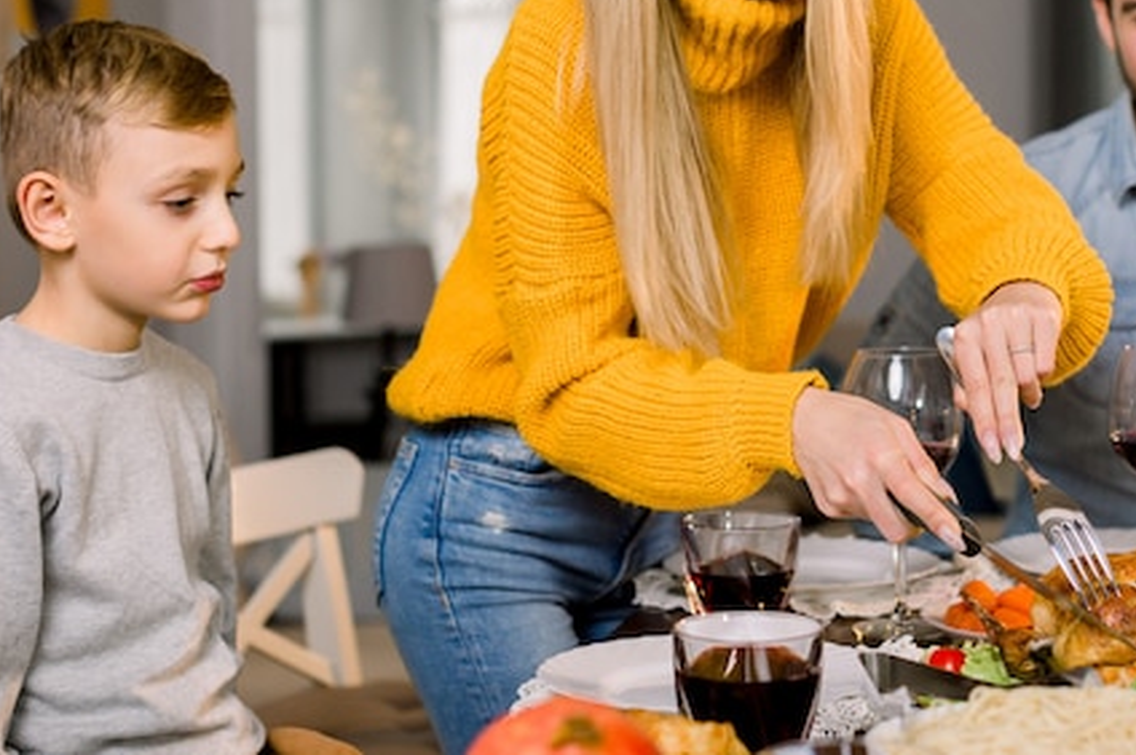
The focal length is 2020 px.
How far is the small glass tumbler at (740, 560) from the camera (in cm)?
132.3
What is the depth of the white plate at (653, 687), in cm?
133.1
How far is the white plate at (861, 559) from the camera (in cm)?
176.8
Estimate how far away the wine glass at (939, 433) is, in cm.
154.4
